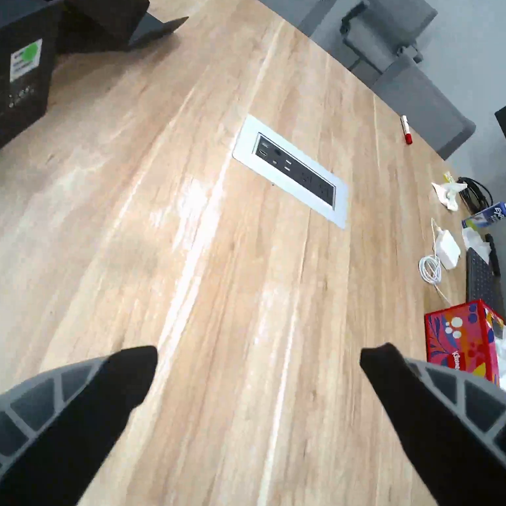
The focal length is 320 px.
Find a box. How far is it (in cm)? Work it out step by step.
Pixel: (459, 331)
Endpoints: (426, 337), (494, 343)
Size in pixels = √((494 - 426)² + (343 - 337)²) = 68 px
True size ≈ 12.5 cm
Distance = focal length · true size / size in pixels = 320 · 12.5 / 68 = 58.8 cm
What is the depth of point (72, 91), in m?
0.38
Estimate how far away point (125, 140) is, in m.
0.40
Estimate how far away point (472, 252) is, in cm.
88.6
